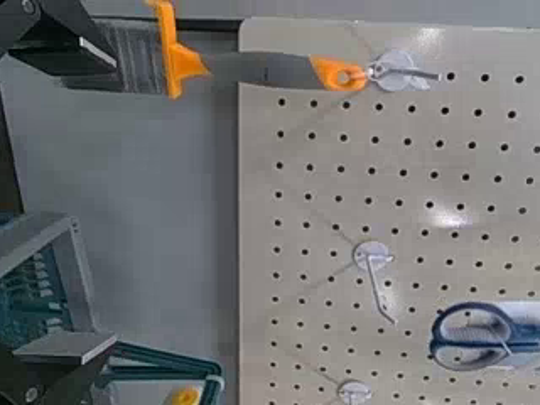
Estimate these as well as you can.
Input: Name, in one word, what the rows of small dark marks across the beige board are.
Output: Holes
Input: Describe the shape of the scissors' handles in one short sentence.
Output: The scissors' handles are rounded loops.
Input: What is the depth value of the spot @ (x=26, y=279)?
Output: 12.9 inches
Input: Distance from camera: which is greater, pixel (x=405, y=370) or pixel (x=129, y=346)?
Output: Pixel (x=405, y=370)
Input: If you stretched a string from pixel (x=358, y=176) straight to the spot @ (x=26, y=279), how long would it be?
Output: 12.1 inches
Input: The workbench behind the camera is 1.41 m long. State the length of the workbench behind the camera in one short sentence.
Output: The workbench is 1.41 m long.
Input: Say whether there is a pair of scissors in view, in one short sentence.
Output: Yes, there is a pair of scissors in view.
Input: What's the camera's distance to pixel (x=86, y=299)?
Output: 12.2 inches
